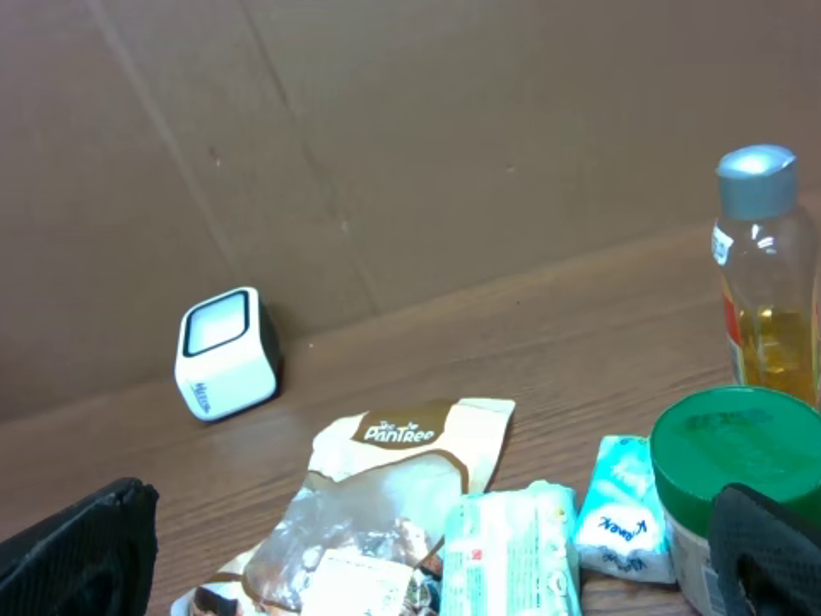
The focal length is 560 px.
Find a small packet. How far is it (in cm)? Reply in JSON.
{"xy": [623, 524], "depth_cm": 26.3}
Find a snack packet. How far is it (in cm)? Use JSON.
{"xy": [402, 459], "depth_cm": 37.3}
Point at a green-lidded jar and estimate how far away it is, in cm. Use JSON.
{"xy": [741, 435], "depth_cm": 21.4}
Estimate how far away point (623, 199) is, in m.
0.58
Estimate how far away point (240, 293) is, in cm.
60.9
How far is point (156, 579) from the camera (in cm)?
38.1
